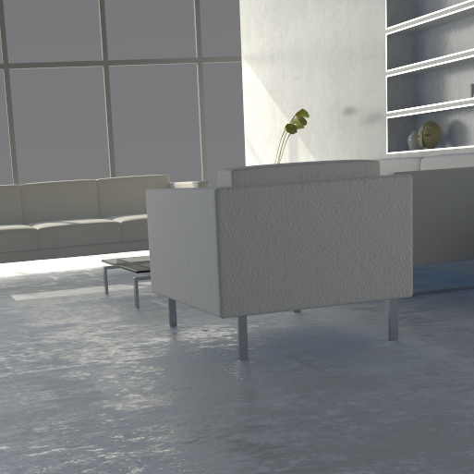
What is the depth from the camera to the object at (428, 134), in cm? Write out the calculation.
Edges: (430, 120), (430, 148)
Physical size across the line of sight ≈ 17.2 cm
Size in pixels = 148 − 120 = 28 px
Focal length ≈ 820 px
Distance from the camera = focal length × physical size ÷ size in pixels = 820 × 17.2 ÷ 28 = 503.7 cm
